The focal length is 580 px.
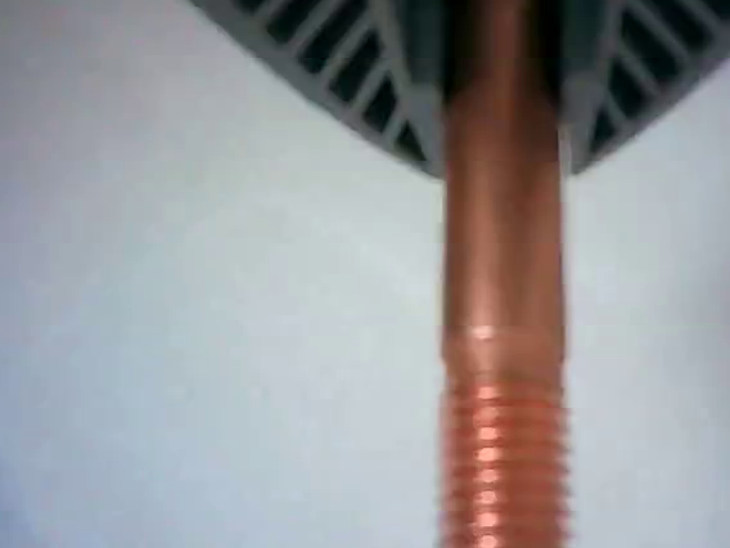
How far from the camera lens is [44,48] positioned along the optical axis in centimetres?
14.7

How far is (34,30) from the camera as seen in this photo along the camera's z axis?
145 millimetres

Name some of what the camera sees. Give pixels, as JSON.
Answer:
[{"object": "bolt", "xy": [501, 362]}]

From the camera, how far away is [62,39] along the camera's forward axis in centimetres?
14.7

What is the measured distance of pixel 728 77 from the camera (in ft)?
0.530

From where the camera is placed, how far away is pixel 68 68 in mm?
150
